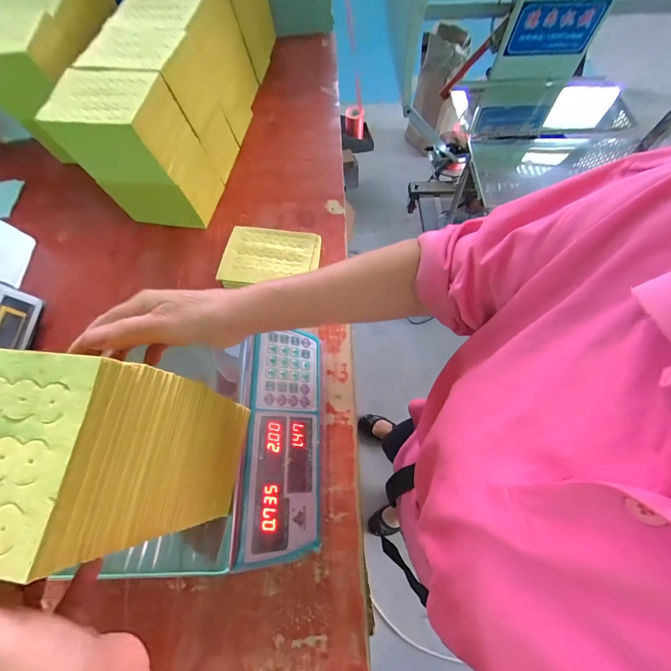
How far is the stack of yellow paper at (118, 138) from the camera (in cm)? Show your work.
Endpoints: (62, 74), (210, 221)
Physical span ≈ 38.6 cm
Apparent span = √((210 − 62)² + (221 − 74)²) = 209 px
Focal length ≈ 300 px
Distance from the camera = focal length × physical span / apparent span = 300 × 38.6 / 209 = 55.4 cm
